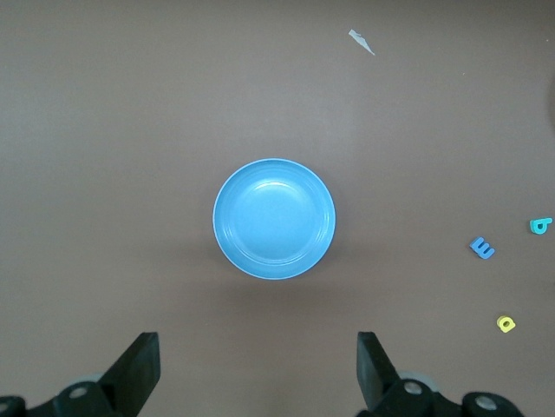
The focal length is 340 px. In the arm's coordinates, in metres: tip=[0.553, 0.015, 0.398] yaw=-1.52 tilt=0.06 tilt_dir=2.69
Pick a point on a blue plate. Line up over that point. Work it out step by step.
Blue plate: at (274, 212)
Spot straight below the gripper: (280, 216)
Gap right in the image ≈ -0.011 m
Gap up in the image ≈ 0.008 m
Image right, in the arm's axes = (cos(yaw), sin(yaw)) = (cos(-1.52), sin(-1.52)) = (0.051, -0.999)
Image up, in the arm's axes = (-sin(yaw), cos(yaw)) = (0.999, 0.051)
Move = gap right · image right + gap up · image up = -0.011 · (0.051, -0.999) + 0.008 · (0.999, 0.051) = (0.007, 0.011) m
New position = tip + move = (0.553, 0.015) + (0.007, 0.011) = (0.560, 0.026) m
Length of the move = √(0.007² + 0.011²) = 0.013 m
Already lined up (within 0.02 m)? 0.013 < 0.02, so yes
